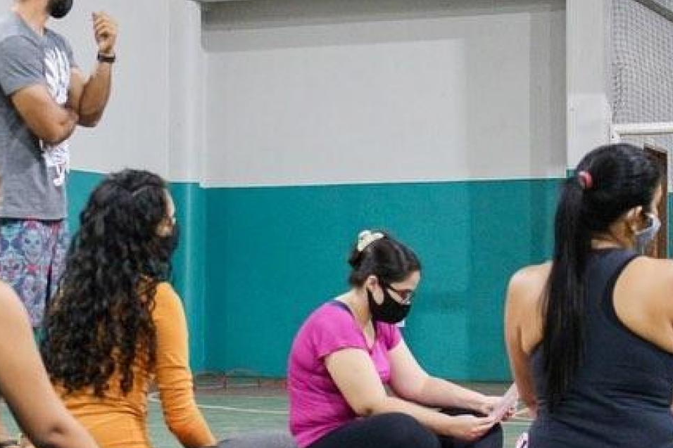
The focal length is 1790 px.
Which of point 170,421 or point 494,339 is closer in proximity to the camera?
point 170,421

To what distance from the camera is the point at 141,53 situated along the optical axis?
15415 millimetres

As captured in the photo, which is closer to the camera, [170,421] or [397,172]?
[170,421]

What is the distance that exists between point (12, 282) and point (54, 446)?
2332mm

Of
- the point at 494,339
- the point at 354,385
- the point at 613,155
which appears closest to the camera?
the point at 613,155

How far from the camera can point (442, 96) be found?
1541cm

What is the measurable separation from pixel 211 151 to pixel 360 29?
5.84 ft

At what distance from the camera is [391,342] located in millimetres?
6784

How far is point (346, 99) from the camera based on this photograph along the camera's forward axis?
51.6 feet

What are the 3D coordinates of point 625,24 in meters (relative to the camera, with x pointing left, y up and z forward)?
(-2.45, 1.69, 15.26)

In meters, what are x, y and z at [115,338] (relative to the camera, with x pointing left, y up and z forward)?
(0.55, -0.28, 4.41)

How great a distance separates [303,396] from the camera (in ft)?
21.0

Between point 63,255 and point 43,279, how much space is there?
0.29 m

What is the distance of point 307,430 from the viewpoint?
21.0ft

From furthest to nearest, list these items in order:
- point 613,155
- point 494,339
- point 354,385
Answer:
point 494,339 > point 354,385 > point 613,155

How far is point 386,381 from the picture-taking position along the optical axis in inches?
266

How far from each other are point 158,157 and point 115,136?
2.80 feet

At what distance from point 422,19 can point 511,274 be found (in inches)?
92.2

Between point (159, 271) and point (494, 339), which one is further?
point (494, 339)

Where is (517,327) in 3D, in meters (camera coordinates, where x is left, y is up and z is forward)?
(-0.45, -0.26, 4.48)

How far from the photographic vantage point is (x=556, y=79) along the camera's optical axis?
1502 centimetres

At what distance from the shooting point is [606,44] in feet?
47.3

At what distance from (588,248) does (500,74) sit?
1104 centimetres
